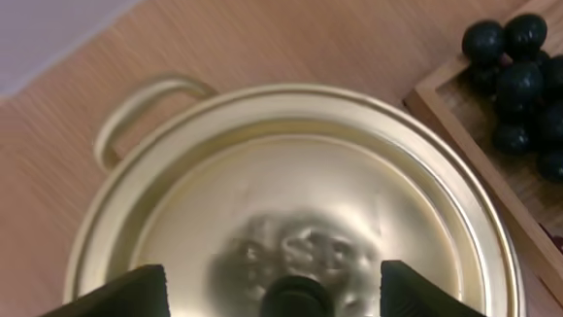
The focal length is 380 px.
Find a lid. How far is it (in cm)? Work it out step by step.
Location: (320, 182)
Endpoints: (73, 254), (513, 254)
Apparent span = 513 - 73 = 440 px
True span ≈ 16.8 cm
Distance from the camera = focal length × true span / apparent span = 380 × 16.8 / 440 = 14.5 cm
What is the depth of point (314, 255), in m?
0.146
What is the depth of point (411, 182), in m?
0.150
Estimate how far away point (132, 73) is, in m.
0.228
